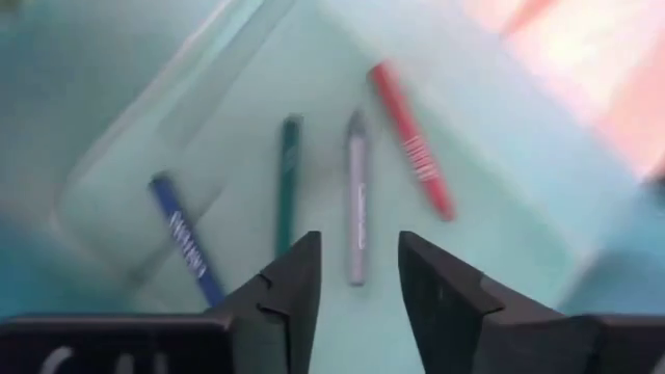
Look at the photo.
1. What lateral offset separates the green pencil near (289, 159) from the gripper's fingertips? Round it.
Left 0.03 m
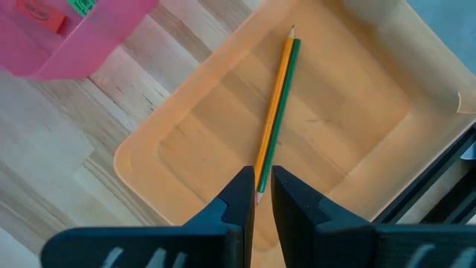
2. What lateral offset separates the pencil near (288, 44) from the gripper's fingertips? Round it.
Right 0.04 m
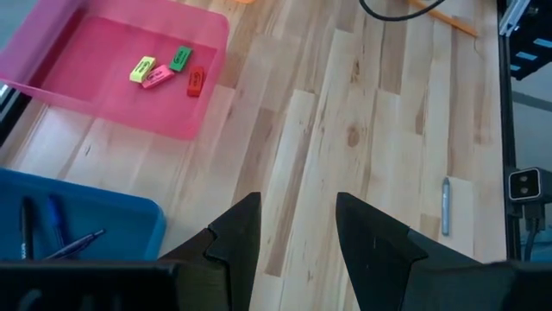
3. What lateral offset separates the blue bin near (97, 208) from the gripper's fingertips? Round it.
Left 0.25 m
